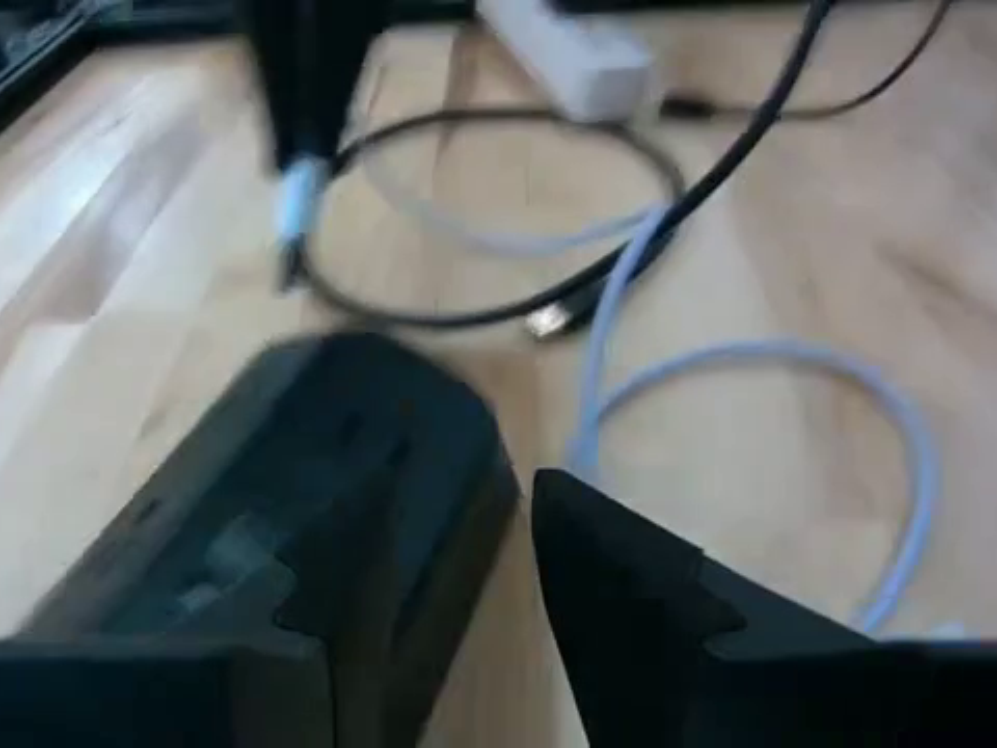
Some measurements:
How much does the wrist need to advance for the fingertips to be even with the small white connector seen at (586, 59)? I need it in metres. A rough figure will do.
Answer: 0.30 metres forward.
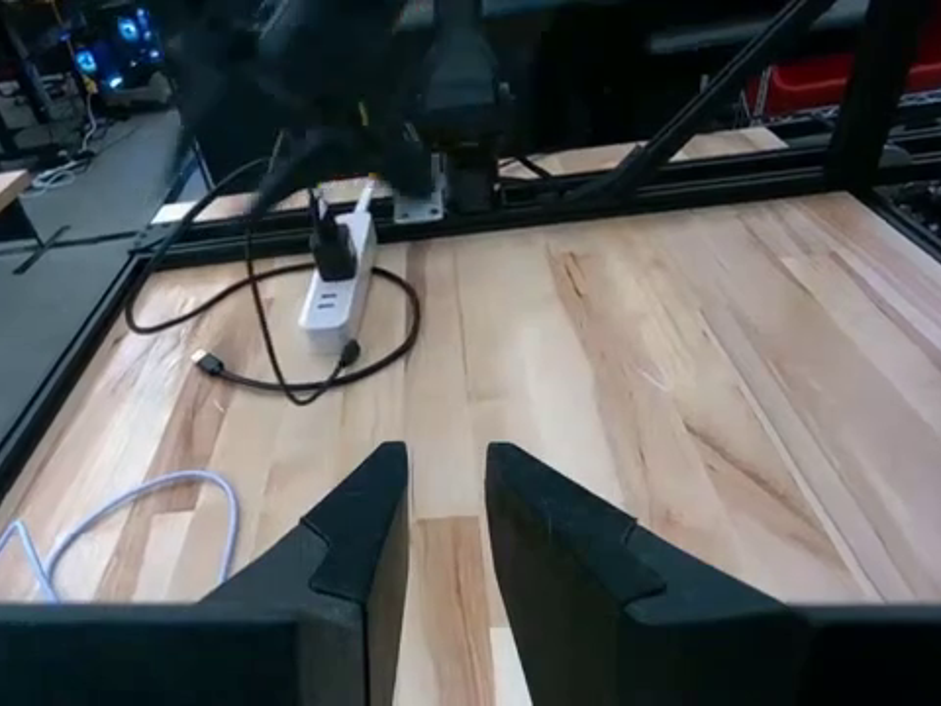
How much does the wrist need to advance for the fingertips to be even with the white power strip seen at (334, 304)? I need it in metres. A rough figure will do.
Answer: 0.42 metres forward.
